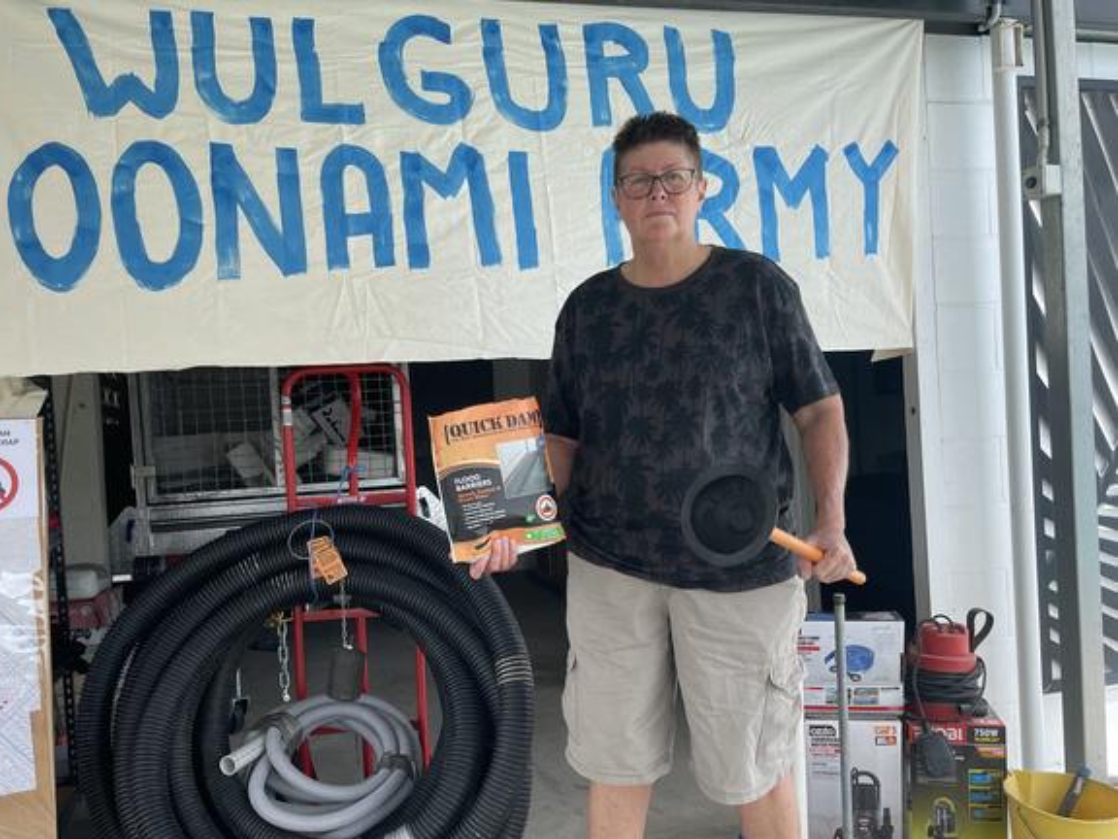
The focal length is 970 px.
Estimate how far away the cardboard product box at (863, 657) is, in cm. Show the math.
Endpoints: (799, 649), (905, 649)
Real size ≈ 29.1 cm
Size in the image = 905 - 799 = 106 px
Distance = focal length · real size / size in the image = 970 · 29.1 / 106 = 266.3 cm
